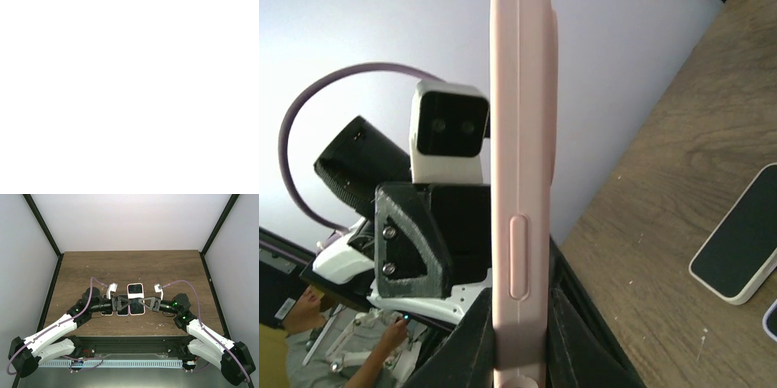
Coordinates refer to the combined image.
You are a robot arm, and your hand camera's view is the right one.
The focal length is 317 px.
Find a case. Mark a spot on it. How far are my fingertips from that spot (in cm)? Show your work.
Where the fingertips would meet: at (521, 307), depth ~ 9.5 cm
Case: at (522, 162), depth ~ 6.0 cm
Forward = object depth - fingertip depth = 6.0 - 9.5 = -3.5 cm
Right of the fingertips ~ 0.0 cm
Down from the fingertips ~ -4.0 cm
Straight-line distance = sqrt(forward**2 + right**2 + down**2) = sqrt((-3.5)**2 + 0.0**2 + (-4.0)**2) = 5.3 cm
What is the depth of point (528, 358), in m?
0.073
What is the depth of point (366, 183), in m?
0.252
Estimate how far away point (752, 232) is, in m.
0.317
